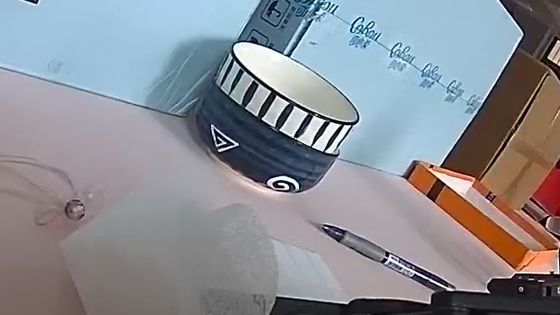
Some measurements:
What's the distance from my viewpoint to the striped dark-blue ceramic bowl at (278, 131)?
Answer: 442 mm
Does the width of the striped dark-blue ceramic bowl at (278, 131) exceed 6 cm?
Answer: yes
